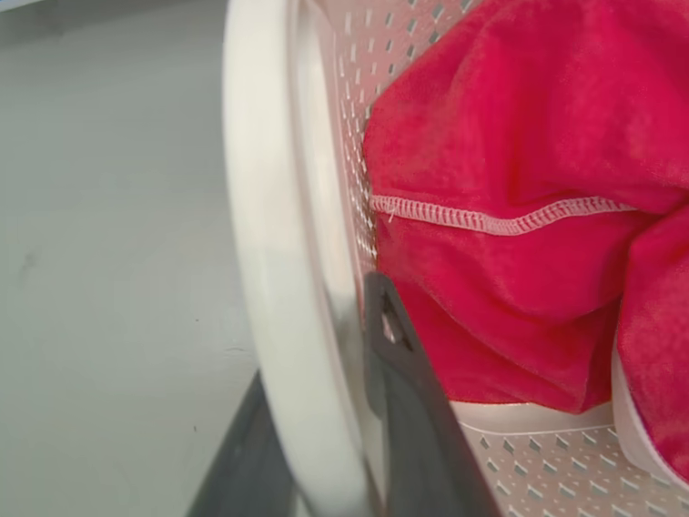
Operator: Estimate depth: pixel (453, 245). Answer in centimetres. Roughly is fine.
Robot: 14 centimeters
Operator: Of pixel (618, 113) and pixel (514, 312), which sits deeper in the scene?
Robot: pixel (514, 312)
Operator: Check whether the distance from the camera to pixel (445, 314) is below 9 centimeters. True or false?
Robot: false
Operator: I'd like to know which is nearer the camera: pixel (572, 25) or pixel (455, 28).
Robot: pixel (572, 25)
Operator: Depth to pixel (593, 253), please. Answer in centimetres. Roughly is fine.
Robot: 14 centimeters
